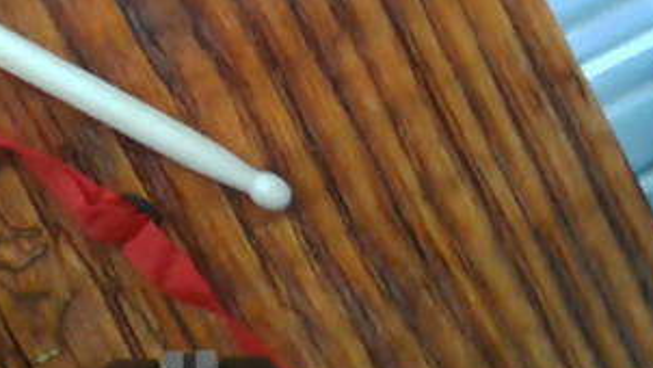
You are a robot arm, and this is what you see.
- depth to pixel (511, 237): 44.5cm.
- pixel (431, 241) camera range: 43.7cm.
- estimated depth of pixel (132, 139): 39.8cm.
